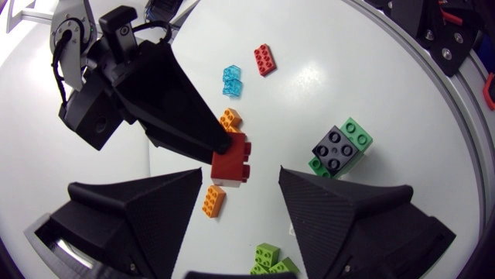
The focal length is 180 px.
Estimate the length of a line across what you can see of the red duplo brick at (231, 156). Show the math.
Physical size ≈ 2.9 cm
Edge pixels: (229, 179), (234, 133)
Apparent size = √((234 - 229)² + (179 - 133)²) = 46 px
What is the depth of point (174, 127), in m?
0.097
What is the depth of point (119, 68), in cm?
9.2
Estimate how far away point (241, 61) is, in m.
0.368
